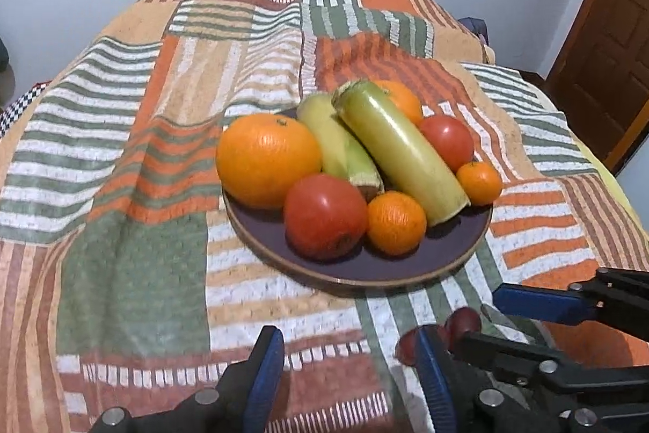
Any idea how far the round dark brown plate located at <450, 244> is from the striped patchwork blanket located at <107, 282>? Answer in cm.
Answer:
22 centimetres.
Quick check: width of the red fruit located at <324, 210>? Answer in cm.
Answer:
4 centimetres.
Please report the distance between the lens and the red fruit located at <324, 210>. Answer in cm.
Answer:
16 centimetres.
